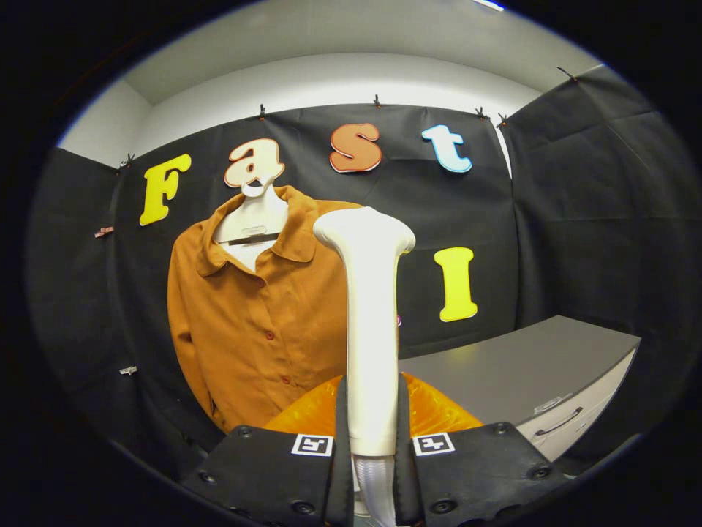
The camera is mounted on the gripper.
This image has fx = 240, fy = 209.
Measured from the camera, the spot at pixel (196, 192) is 76.5 centimeters away.
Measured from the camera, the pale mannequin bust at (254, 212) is 40.6 centimeters away.
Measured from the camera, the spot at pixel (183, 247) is 38.6 centimeters away.
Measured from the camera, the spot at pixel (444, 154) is 81.1 centimeters away.
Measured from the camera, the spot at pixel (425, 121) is 82.3 centimeters away.
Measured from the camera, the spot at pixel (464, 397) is 29.9 centimeters away.
